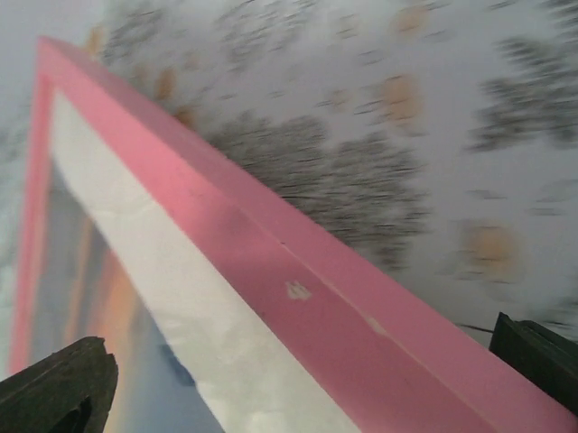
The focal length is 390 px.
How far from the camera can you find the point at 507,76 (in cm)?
10.8

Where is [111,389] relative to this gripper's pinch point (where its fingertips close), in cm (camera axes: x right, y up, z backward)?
(-4.7, -0.9, -0.1)

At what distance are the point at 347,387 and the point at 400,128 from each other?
8.4 centimetres

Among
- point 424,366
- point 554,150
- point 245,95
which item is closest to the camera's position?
point 424,366

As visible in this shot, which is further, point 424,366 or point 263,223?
point 263,223

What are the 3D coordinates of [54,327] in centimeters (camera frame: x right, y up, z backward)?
(-21.0, -9.9, -34.5)

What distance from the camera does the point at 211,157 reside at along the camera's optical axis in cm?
14.0

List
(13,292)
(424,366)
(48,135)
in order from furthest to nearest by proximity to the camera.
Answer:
(13,292)
(48,135)
(424,366)

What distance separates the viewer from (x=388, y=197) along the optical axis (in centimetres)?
13.2

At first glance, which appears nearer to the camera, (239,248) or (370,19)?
(239,248)

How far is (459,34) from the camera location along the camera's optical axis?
0.118 metres

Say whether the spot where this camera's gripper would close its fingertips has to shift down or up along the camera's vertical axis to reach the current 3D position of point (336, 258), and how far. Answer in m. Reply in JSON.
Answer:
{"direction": "up", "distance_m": 0.024}

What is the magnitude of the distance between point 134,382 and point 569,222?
0.253 meters

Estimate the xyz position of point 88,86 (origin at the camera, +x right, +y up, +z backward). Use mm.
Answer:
(-98, 64, -189)

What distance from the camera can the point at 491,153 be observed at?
4.34 inches

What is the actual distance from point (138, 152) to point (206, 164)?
0.038 meters

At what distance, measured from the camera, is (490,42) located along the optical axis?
11.2 centimetres

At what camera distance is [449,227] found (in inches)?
4.64

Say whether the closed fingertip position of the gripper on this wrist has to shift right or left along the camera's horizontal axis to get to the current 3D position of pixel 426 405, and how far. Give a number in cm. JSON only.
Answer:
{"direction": "right", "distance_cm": 2.4}

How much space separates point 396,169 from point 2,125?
61.1 cm

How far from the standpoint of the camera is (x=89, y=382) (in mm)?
86

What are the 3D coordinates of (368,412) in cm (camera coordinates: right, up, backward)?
(1.7, -4.3, -8.3)

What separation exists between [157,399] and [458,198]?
0.680 ft

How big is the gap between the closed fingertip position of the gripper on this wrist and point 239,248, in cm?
3.5

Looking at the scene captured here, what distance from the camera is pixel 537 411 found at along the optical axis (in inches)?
2.68

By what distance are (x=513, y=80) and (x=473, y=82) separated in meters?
0.011

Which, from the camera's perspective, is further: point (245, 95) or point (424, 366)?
point (245, 95)
